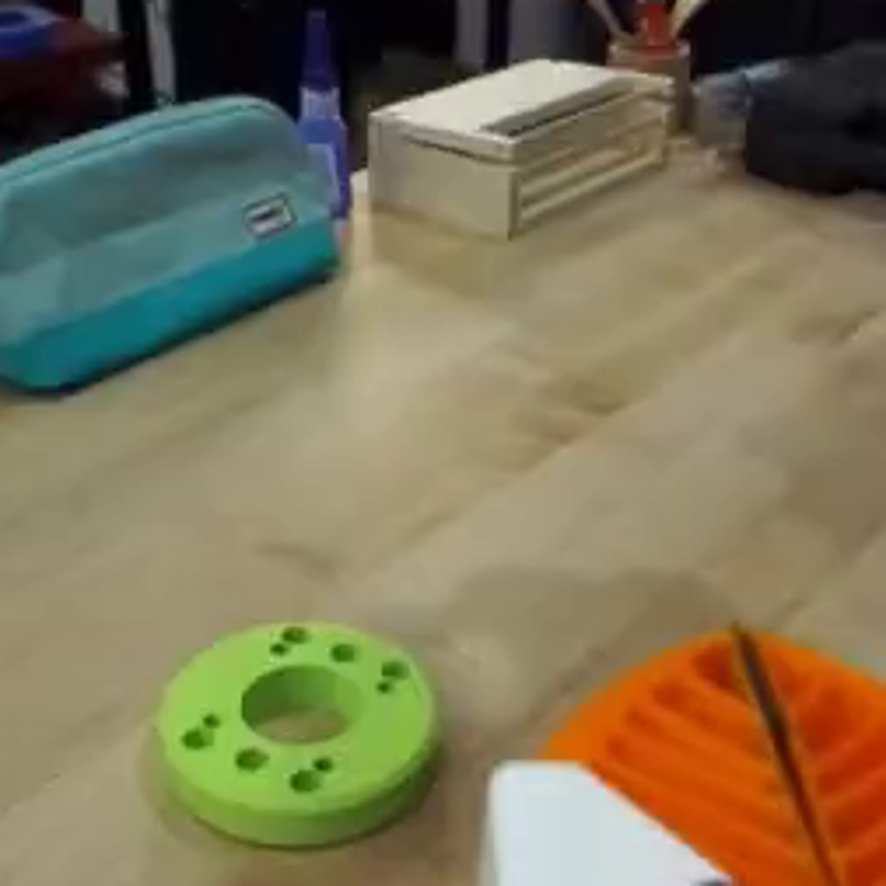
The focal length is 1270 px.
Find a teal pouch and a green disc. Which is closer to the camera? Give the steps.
Teal pouch: pixel (138, 232), depth ~ 62.9 cm
Green disc: pixel (302, 705), depth ~ 42.6 cm
Comparison: 42.6 < 62.9
Answer: green disc
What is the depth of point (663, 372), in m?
0.637
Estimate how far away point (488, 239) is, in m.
0.772
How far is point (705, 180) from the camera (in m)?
0.866
